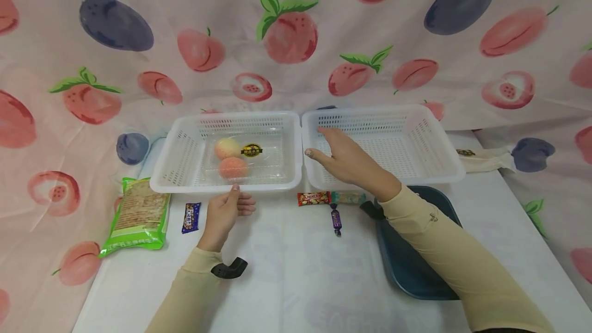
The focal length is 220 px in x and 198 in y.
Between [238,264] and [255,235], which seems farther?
[255,235]

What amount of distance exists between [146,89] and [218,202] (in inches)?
14.68

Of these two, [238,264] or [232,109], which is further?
[232,109]

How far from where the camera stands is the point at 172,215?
0.57 m

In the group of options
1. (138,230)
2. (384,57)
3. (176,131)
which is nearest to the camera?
(384,57)

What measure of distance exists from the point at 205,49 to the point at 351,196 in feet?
1.59

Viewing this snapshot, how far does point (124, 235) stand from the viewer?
51.7cm

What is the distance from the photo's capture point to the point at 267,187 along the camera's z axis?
50.3 centimetres

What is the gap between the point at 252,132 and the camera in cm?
66.0

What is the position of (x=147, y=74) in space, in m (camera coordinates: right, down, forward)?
(-0.337, -0.234, 0.506)

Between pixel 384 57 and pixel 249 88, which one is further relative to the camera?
pixel 249 88

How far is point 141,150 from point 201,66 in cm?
36.9

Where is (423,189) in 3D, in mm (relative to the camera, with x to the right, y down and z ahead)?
(280, 54, 484)

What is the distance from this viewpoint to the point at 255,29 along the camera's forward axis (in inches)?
16.36

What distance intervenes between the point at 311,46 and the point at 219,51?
18.6 cm

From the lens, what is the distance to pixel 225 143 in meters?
0.58

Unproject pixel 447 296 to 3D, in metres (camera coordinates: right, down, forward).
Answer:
(0.263, 0.246, 0.381)

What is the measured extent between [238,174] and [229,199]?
0.12m

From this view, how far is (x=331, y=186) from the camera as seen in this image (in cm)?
58.2

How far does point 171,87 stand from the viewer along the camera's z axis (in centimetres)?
52.4

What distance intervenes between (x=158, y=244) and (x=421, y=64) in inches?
29.28

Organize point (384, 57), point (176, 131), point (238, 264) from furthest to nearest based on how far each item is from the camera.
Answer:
point (176, 131) → point (384, 57) → point (238, 264)

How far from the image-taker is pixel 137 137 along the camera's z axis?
25.10 inches
